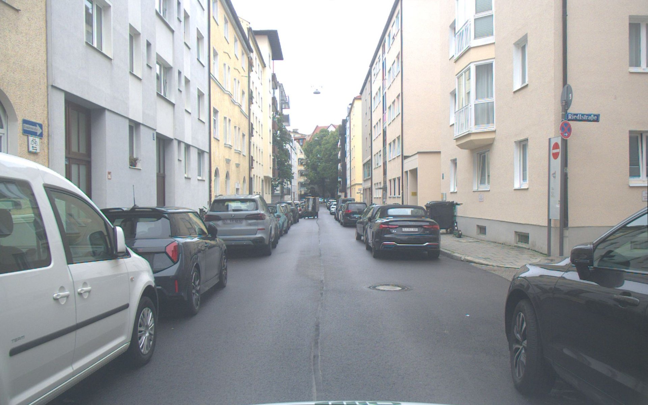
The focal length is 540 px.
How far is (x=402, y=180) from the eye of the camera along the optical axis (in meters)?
37.3

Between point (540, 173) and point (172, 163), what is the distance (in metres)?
14.1

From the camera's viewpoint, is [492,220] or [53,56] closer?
[53,56]

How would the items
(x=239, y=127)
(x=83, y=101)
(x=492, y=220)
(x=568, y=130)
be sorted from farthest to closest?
(x=239, y=127) → (x=492, y=220) → (x=83, y=101) → (x=568, y=130)

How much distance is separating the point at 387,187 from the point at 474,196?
24.3 meters

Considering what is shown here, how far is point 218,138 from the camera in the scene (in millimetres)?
32554

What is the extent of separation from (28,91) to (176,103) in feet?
36.7

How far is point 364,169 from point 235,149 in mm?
31202

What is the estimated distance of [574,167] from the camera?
1363 centimetres

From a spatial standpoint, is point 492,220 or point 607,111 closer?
point 607,111

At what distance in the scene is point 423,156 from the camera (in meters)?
31.1

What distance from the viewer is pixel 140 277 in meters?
4.98

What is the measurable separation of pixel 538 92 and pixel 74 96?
1179 cm

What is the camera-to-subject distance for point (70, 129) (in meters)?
13.5

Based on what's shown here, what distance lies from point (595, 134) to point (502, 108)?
4184mm

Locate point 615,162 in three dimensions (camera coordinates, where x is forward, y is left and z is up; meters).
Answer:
(13.79, -7.25, 0.88)

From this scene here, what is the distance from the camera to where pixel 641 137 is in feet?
46.3

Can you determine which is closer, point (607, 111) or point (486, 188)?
point (607, 111)

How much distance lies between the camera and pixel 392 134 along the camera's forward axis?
41.7 meters

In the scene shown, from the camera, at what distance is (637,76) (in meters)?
13.9

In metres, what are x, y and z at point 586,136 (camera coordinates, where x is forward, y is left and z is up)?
(13.68, -6.45, 1.50)

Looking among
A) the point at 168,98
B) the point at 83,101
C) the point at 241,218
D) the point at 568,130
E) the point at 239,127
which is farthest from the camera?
the point at 239,127

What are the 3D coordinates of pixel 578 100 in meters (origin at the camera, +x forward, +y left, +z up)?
(13.63, -6.23, 2.36)
